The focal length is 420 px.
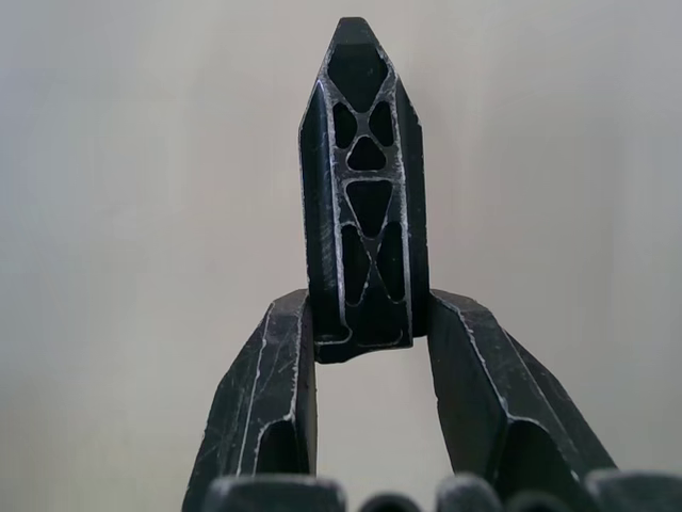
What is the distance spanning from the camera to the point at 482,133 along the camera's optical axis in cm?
16.7

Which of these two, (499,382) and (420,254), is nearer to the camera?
(499,382)

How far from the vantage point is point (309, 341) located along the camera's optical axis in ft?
0.255

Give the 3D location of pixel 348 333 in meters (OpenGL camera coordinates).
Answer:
(0.001, -0.016, -0.086)

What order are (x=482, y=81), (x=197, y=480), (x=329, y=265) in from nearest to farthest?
(x=197, y=480)
(x=329, y=265)
(x=482, y=81)

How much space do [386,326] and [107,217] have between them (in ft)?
0.480

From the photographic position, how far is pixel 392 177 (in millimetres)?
87

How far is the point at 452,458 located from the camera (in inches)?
3.02

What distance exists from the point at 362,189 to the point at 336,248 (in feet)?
0.044

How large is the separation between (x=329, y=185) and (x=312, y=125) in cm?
1.5

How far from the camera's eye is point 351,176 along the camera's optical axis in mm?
87

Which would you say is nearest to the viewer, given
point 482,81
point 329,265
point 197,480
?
point 197,480

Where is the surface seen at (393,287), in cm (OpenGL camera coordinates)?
(1.0, -0.6, -8.6)

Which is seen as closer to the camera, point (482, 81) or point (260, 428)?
point (260, 428)

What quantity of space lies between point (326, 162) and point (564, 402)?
0.060 meters

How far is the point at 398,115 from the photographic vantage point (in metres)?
0.088

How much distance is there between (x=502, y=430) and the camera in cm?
6.1

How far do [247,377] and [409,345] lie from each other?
3.6 centimetres

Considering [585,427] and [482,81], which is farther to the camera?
[482,81]

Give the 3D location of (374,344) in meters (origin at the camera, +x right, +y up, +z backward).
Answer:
(0.006, -0.018, -0.086)

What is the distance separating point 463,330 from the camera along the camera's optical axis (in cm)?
7.3

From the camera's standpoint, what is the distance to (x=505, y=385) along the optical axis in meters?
0.063
